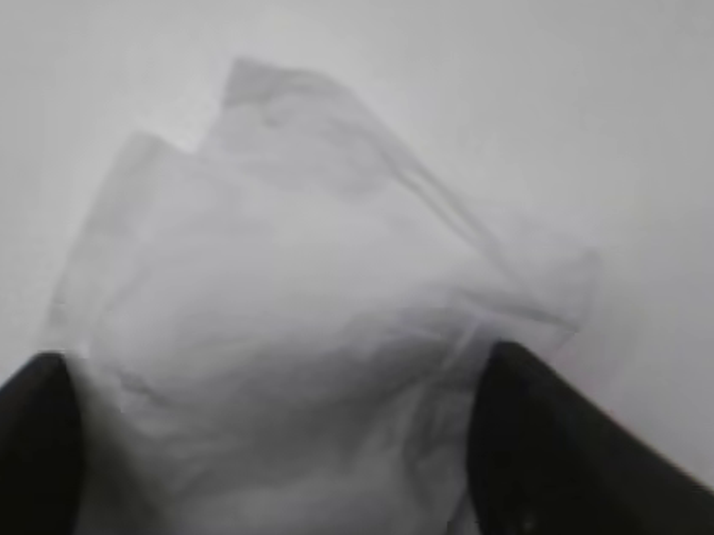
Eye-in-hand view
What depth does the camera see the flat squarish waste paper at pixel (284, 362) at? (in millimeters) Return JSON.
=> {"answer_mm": 115}
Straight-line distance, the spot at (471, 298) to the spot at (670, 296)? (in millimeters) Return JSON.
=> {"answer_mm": 29}
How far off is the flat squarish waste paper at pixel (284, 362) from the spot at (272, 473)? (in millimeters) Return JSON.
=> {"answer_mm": 16}
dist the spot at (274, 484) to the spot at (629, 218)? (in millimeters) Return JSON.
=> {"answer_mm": 64}
